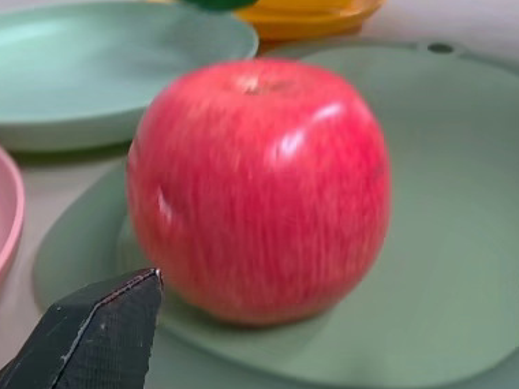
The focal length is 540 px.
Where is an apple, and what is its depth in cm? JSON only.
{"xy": [258, 163], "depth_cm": 12.9}
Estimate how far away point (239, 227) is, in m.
0.132
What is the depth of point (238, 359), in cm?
15.5
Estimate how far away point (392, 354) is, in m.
0.158
